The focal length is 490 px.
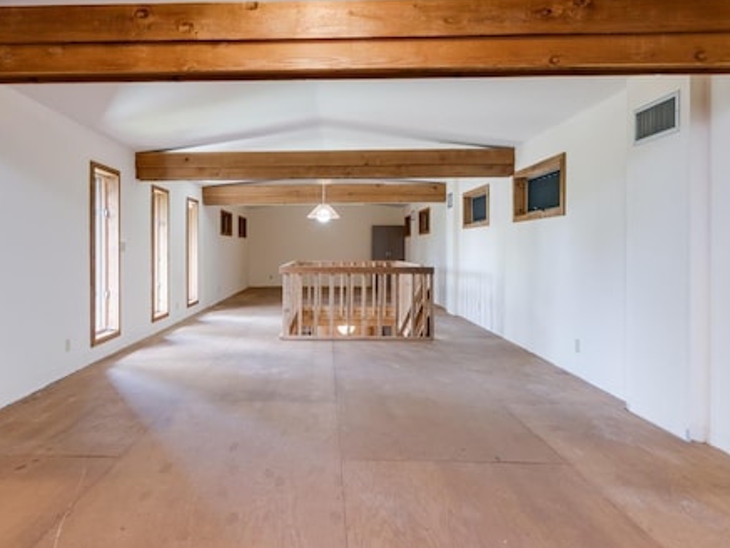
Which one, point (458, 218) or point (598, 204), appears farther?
point (458, 218)

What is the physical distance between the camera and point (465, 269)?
8320 millimetres

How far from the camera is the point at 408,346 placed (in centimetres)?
594

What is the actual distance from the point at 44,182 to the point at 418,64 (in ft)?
10.9

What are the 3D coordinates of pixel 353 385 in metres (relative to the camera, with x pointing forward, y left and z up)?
(4.26, 0.12, -0.95)

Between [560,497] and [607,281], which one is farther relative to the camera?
[607,281]

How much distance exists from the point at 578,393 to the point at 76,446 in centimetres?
375

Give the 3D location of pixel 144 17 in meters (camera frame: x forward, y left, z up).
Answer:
(2.26, 1.11, 1.29)

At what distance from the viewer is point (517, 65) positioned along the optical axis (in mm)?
2439

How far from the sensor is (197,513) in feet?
6.99

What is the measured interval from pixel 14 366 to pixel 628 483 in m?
4.08

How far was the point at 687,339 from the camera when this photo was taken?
10.6 feet

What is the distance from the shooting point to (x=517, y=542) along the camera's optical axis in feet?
6.90

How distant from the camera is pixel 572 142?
188 inches

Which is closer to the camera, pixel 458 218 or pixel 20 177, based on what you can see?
pixel 20 177

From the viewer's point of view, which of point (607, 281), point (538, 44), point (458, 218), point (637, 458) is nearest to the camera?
point (538, 44)

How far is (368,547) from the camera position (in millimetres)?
1985

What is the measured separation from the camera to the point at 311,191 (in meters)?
9.52

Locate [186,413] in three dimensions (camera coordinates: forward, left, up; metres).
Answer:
(3.38, 1.29, -0.99)

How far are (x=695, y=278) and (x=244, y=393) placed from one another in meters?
3.18

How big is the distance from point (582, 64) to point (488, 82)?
1.41 metres

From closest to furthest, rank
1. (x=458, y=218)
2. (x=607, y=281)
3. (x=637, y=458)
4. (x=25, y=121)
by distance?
(x=637, y=458), (x=25, y=121), (x=607, y=281), (x=458, y=218)

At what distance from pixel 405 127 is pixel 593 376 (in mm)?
3011
